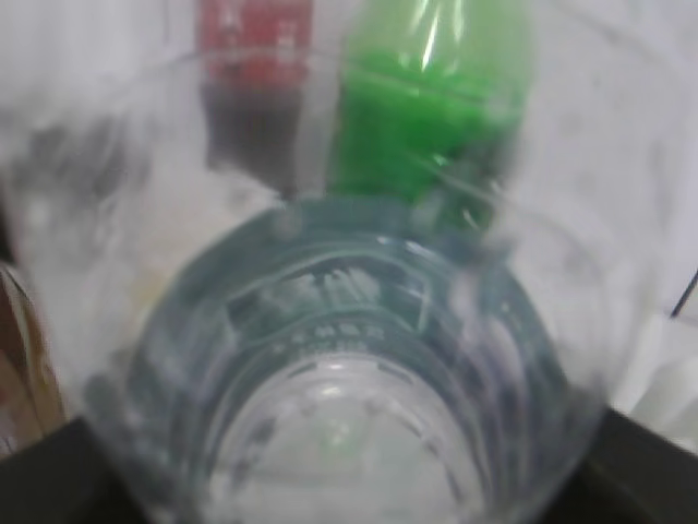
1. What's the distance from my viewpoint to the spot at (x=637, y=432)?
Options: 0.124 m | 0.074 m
0.074 m
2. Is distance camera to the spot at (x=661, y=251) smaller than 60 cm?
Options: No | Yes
Yes
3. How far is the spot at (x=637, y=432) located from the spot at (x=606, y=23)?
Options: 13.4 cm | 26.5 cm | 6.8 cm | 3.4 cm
26.5 cm
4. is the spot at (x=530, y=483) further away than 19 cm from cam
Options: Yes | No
No
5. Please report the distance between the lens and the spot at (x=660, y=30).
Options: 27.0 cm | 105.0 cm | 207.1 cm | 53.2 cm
27.0 cm
